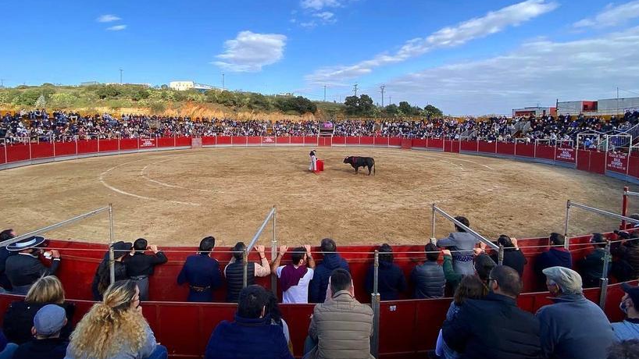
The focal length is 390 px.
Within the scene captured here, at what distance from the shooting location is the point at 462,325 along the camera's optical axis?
10.9 feet

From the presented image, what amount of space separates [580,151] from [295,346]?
30.5 metres

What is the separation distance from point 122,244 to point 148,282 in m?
0.72

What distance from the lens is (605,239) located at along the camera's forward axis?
6.76 metres

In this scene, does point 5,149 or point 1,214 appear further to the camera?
point 5,149

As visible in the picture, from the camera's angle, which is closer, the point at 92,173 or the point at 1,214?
the point at 1,214

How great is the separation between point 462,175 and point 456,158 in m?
11.5

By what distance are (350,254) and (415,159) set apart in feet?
92.9

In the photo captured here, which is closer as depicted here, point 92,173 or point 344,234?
point 344,234

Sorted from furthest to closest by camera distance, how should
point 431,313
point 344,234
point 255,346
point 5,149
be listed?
1. point 5,149
2. point 344,234
3. point 431,313
4. point 255,346

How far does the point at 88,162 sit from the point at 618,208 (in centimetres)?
3295

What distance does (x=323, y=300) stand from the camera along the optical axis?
5.59 meters

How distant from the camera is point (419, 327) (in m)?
4.92

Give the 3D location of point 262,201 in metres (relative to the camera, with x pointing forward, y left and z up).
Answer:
(16.08, 2.35, -0.92)

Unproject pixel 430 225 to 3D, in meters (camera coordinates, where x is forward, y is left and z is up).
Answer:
(12.87, -3.65, -1.54)

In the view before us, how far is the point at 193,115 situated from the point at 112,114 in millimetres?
14796

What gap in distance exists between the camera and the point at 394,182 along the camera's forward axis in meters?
21.3

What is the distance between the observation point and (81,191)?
59.1ft

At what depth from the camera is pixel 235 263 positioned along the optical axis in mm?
5553

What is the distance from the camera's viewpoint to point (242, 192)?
58.8ft

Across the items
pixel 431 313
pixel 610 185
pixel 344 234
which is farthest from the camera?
pixel 610 185

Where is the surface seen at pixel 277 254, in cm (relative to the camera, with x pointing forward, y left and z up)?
(629, 68, -122)

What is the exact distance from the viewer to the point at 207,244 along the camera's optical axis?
599 cm
